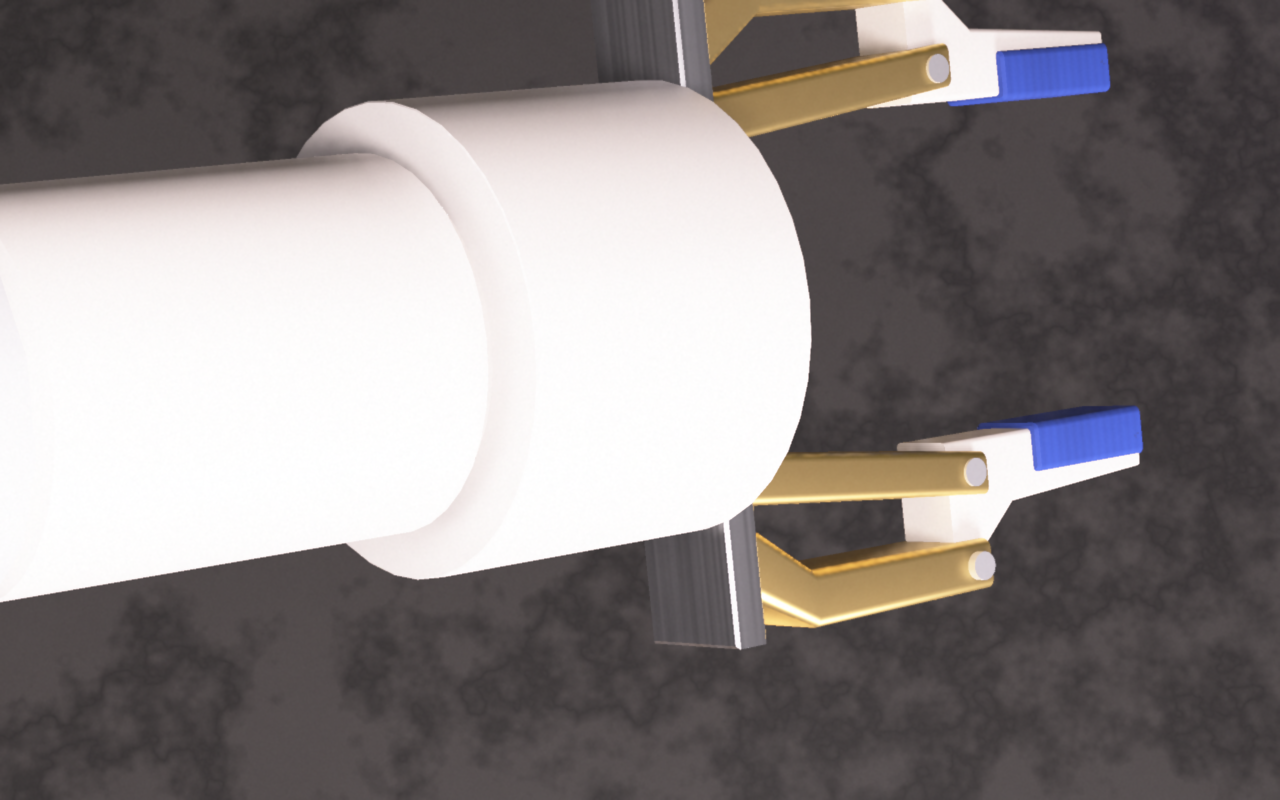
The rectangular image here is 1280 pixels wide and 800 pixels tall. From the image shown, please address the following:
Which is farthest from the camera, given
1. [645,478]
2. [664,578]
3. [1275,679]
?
[1275,679]

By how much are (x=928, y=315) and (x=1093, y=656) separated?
0.579ft

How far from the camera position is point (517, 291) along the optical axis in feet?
1.543

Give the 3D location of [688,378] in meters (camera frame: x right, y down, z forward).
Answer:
(0.007, -0.003, 0.486)

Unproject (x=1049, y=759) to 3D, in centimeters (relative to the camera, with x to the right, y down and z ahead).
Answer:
(18.5, 16.2, 157.6)

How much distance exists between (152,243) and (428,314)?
0.040 metres

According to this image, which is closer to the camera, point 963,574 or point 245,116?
point 963,574

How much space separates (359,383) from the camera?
45.9 cm

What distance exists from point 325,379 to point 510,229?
0.112 ft

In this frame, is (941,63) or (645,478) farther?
(941,63)

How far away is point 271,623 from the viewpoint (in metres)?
1.594

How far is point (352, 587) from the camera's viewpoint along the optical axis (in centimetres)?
159.8

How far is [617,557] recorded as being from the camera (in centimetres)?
160.0

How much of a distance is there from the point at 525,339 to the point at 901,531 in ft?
3.749

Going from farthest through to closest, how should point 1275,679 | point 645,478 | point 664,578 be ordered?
point 1275,679
point 664,578
point 645,478

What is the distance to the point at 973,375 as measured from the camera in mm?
1621

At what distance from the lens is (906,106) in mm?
1654

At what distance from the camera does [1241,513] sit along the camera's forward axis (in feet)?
5.261

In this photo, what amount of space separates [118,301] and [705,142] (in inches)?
3.91

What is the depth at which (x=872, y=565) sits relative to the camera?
0.541 metres

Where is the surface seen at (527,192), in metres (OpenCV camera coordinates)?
(-0.015, -0.028, 0.475)

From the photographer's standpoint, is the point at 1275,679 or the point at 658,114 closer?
the point at 658,114

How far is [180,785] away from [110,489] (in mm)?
1156
